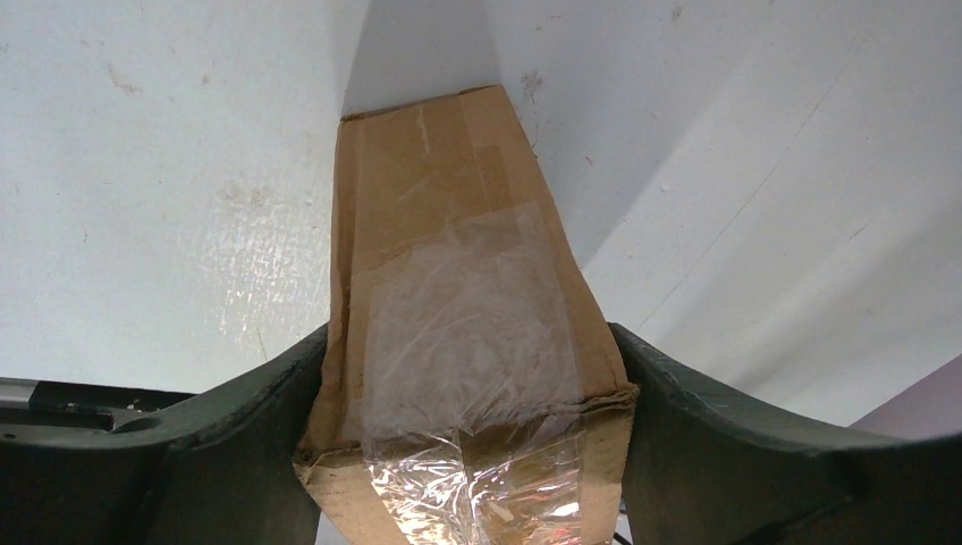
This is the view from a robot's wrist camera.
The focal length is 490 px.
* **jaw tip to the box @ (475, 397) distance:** 47 millimetres.
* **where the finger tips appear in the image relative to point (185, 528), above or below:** Above.
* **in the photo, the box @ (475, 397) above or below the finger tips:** Below.
